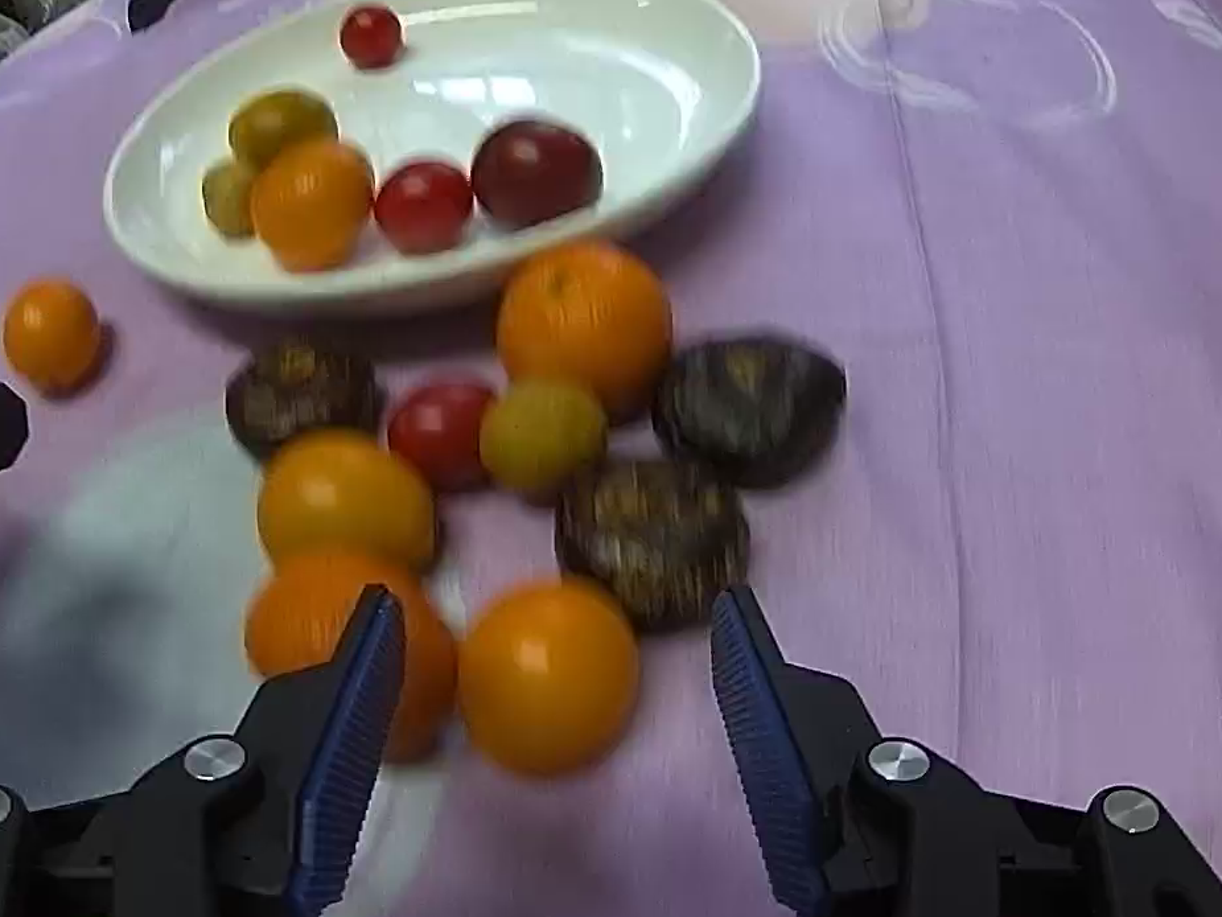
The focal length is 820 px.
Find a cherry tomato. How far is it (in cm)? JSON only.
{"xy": [369, 32], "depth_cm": 34.3}
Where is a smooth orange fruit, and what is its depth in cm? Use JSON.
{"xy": [552, 653], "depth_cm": 14.0}
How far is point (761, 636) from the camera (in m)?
0.101
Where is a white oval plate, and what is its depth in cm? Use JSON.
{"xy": [640, 62], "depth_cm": 32.5}
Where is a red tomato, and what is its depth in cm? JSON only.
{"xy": [427, 200], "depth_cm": 24.0}
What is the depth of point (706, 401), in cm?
19.0
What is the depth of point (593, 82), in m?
0.322
